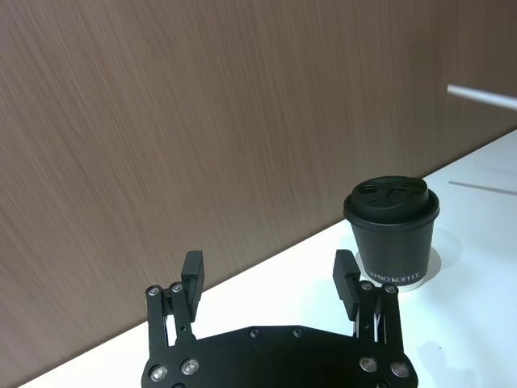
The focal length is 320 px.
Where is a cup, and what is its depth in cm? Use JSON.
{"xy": [392, 212], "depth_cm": 29.2}
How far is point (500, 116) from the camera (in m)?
0.581
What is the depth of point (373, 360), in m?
0.116
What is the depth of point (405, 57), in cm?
45.1
